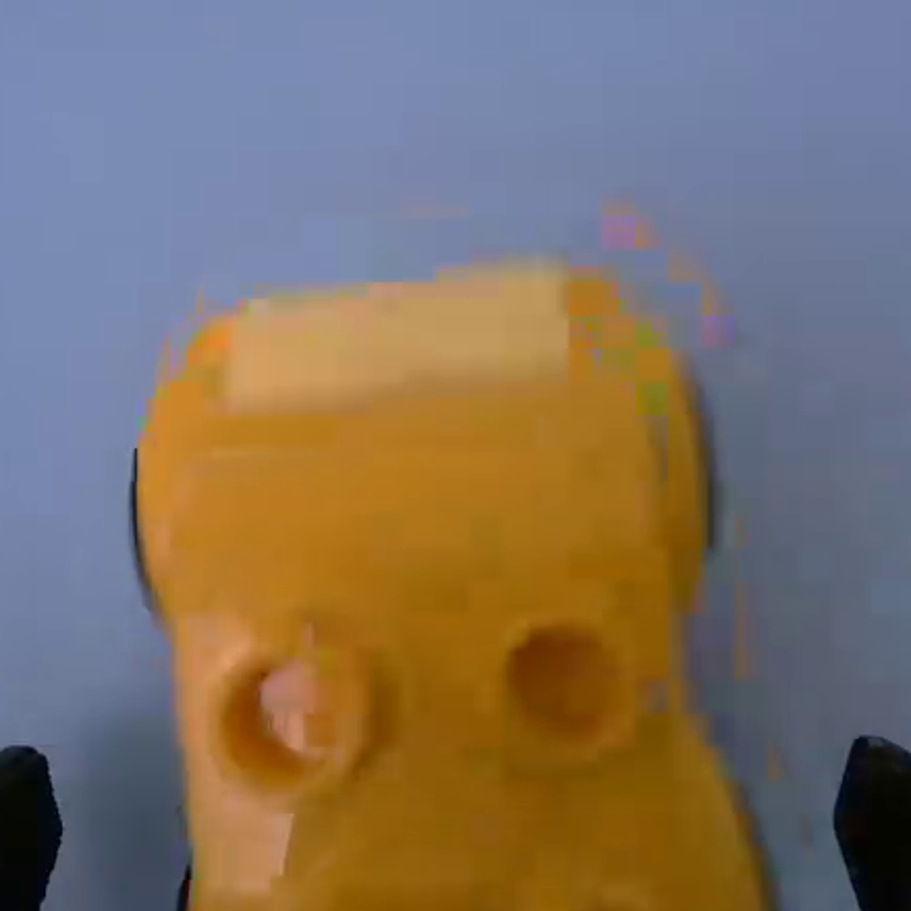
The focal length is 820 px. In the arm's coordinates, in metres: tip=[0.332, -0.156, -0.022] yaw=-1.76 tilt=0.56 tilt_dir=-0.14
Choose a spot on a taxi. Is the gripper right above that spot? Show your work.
Taxi: pixel (424, 604)
Going straight down, the gripper lands at: (444, 789)
Error right in the picture ~ 0.000 m
Error up in the picture ~ 0.022 m
Picture right, in the arm's axes = (cos(yaw), sin(yaw)) = (cos(-1.76), sin(-1.76)) = (-0.188, -0.982)
Picture up, in the arm's axes = (-sin(yaw), cos(yaw)) = (0.982, -0.188)
Move = error right * picture right + error up * picture up = 0.000 * (-0.188, -0.982) + 0.022 * (0.982, -0.188) = (0.022, -0.004) m
Goal = tip + move = (0.332, -0.156) + (0.022, -0.004) = (0.354, -0.160) m
Distance to move = sqrt(0.022**2 + (-0.004)**2) = 0.022 m
Lined up (within 0.02 m)? 0.022 >= 0.02, so no
